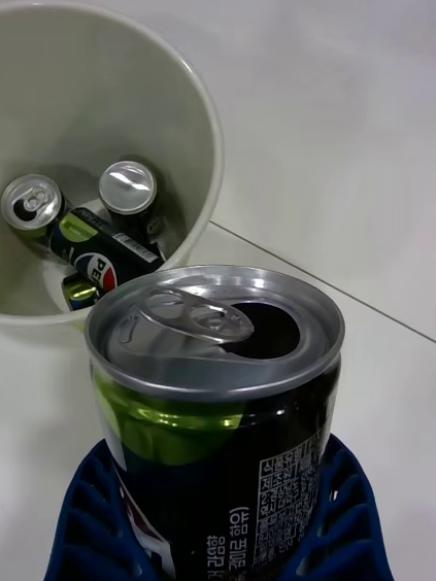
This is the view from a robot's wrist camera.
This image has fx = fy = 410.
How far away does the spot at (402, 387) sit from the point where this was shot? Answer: Around 44.6 cm.
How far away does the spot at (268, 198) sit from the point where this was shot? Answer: Around 48.3 cm.
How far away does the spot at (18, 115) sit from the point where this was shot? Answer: Around 31.7 cm.
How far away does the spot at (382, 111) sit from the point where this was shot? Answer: Around 52.2 cm.
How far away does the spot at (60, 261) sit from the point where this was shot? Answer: Around 42.8 cm.
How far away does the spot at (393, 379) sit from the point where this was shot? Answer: Around 44.7 cm.
